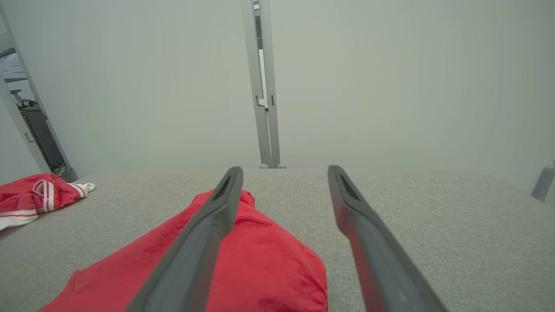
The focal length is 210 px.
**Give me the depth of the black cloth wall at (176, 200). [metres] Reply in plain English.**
I don't see a black cloth wall.

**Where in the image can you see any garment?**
(243, 259)

